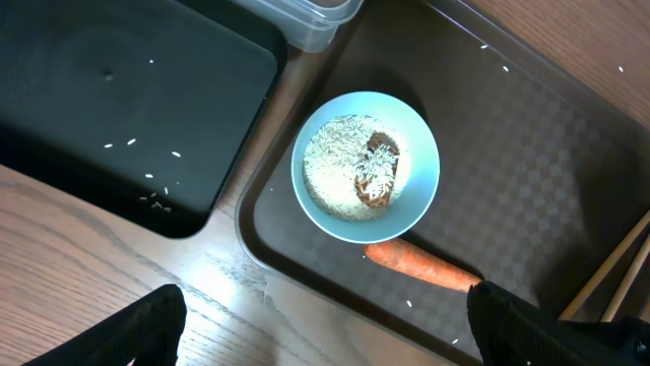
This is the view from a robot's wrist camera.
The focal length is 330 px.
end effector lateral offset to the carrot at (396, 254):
6.0 cm to the right
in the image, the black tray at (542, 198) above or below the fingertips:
above
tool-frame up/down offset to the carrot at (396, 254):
10.9 cm down
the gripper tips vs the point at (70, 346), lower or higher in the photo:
higher
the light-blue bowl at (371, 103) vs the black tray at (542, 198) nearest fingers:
the light-blue bowl
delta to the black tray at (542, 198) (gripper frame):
22.0 cm to the right, 8.8 cm down, 22.3 cm forward
